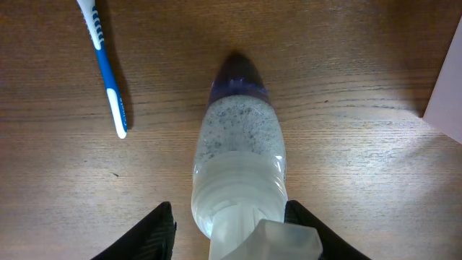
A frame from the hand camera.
[INFO] up/down move to align with the toothbrush located at x=116, y=102 (tool frame): Up by 0.006 meters.
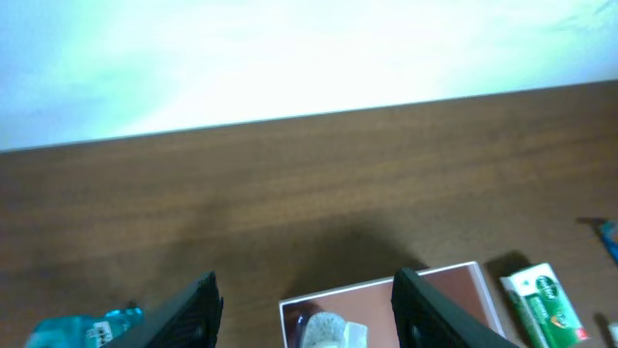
[INFO] up/down move to align with the green soap pack located at x=537, y=295 (tool frame): Down by 0.211 meters.
